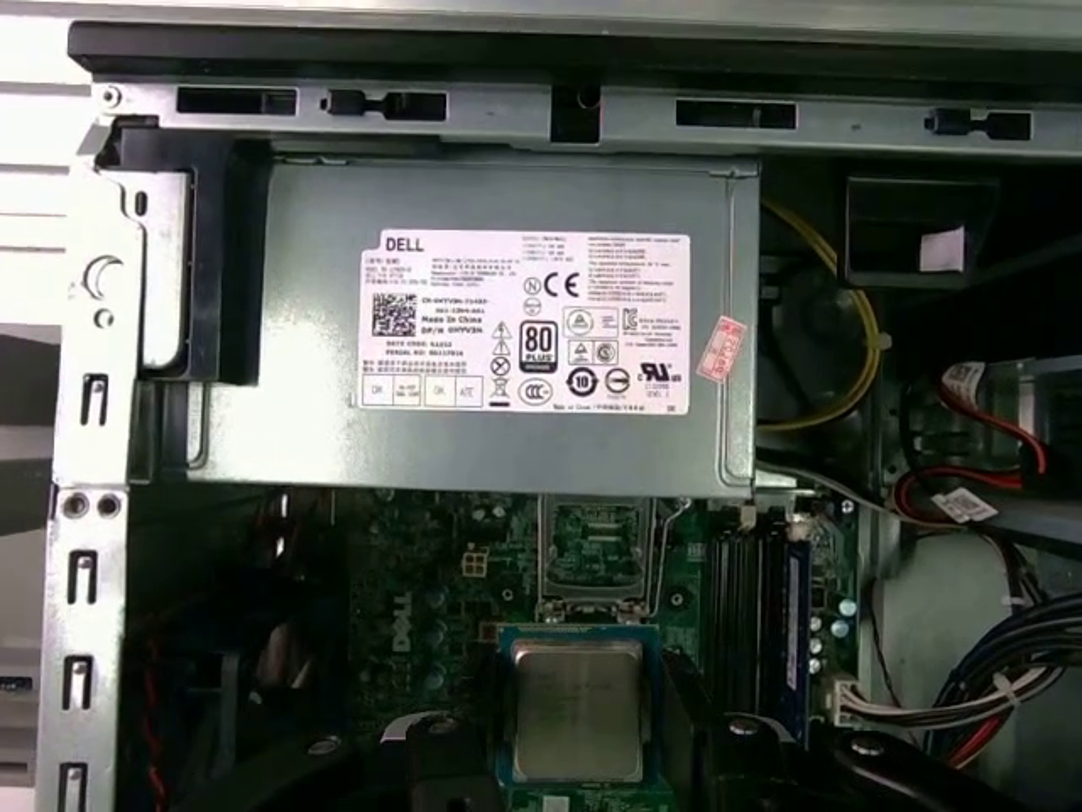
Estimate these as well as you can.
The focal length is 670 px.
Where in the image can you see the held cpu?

[579, 713]

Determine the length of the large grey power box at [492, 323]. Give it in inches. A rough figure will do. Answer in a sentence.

The longest side of the large grey power box at [492, 323] is approximately 5in.

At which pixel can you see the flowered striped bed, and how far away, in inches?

No flowered striped bed in view, so I can't say.

